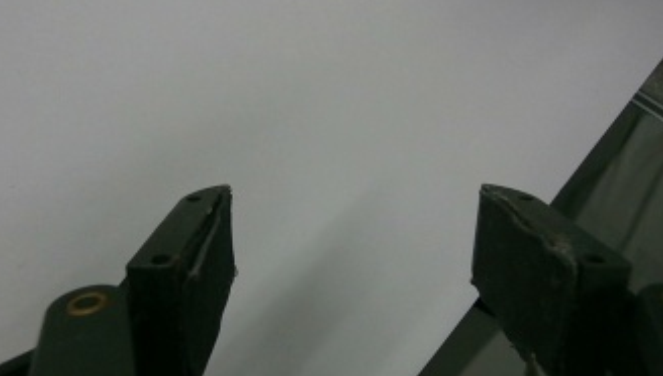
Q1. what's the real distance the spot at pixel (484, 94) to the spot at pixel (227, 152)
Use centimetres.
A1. Around 12.4 cm.

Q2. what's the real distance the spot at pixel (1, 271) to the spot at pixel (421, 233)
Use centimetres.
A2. Around 14.4 cm.

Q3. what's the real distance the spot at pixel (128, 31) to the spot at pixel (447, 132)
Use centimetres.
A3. Around 15.2 cm.

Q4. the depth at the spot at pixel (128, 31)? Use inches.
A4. Looks like 7.7 in.

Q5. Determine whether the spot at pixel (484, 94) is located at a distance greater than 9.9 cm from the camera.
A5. yes

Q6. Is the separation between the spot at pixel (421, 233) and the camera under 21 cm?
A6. yes

